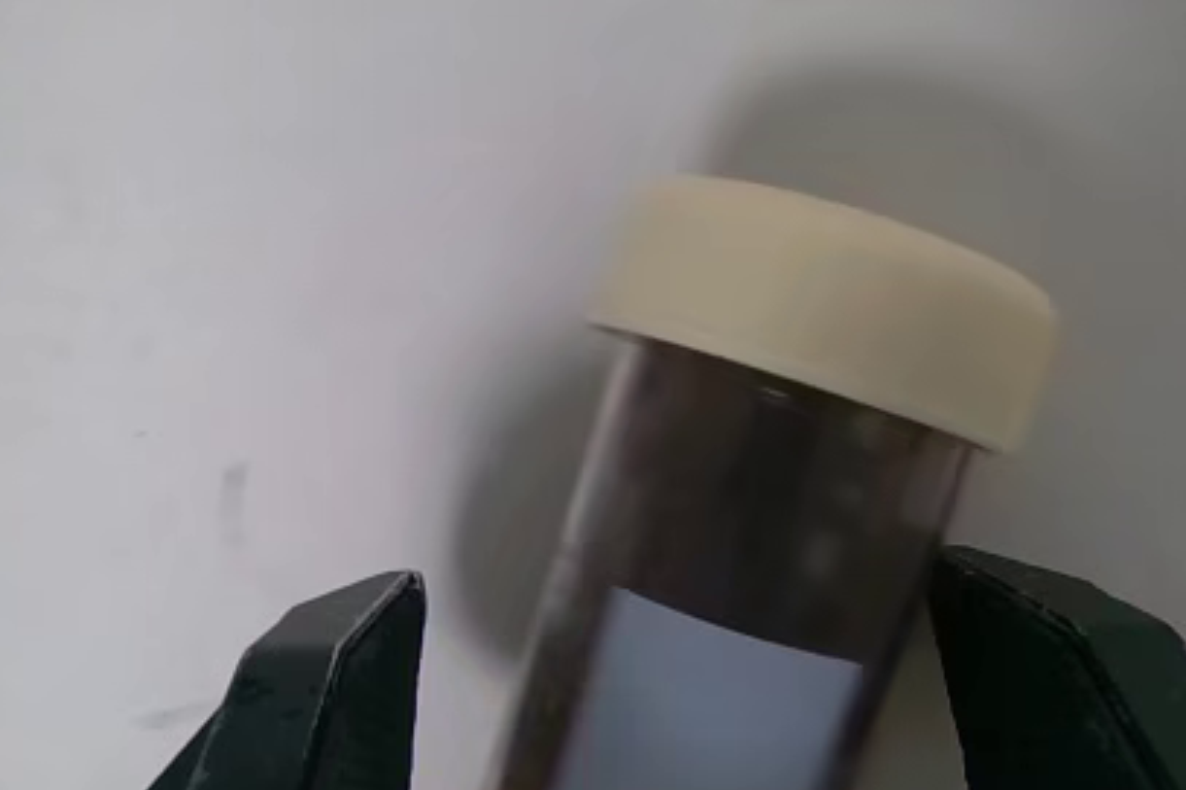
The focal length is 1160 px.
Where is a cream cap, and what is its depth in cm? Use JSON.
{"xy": [820, 292], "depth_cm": 8.0}
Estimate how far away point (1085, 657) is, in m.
0.077
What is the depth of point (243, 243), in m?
0.121
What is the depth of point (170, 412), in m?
0.123
